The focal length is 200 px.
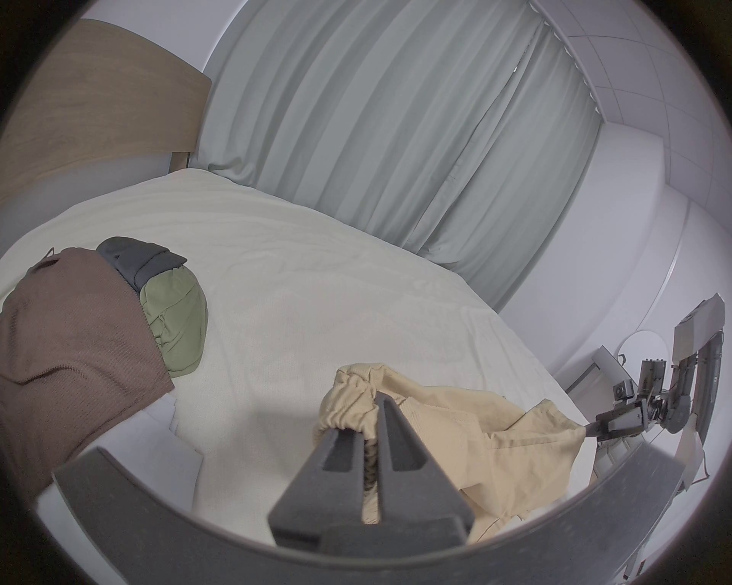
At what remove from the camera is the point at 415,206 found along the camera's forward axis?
1.190 metres

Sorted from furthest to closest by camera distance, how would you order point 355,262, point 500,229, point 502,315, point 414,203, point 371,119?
point 502,315 → point 500,229 → point 414,203 → point 371,119 → point 355,262

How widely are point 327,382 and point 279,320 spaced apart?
0.123 metres

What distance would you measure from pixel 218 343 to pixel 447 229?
1.426 metres

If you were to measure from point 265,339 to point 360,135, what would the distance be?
109.1cm

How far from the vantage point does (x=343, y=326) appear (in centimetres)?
35.7

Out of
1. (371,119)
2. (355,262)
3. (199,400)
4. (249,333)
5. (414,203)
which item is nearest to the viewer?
(199,400)

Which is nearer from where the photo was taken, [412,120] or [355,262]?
[355,262]

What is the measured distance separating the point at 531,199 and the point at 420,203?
3.343 ft

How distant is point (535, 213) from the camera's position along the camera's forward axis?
130.2 centimetres

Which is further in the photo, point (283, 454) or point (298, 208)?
point (298, 208)

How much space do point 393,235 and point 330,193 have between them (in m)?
0.492

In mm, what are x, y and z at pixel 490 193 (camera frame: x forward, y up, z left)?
(1160, 705, -881)

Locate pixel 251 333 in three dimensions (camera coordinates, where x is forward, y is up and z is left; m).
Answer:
(0.250, -0.055, 0.160)

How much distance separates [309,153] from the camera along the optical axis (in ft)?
2.831

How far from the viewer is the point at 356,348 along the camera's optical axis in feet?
1.069

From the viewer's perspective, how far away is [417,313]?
0.553m

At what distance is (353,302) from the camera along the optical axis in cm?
43.9

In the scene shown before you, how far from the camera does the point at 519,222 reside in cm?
133.8

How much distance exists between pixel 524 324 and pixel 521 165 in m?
1.455

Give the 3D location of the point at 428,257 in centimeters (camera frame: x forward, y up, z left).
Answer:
(137.6, 25.9, -44.9)

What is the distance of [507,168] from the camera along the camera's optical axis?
106.3 cm

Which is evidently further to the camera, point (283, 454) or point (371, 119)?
point (371, 119)
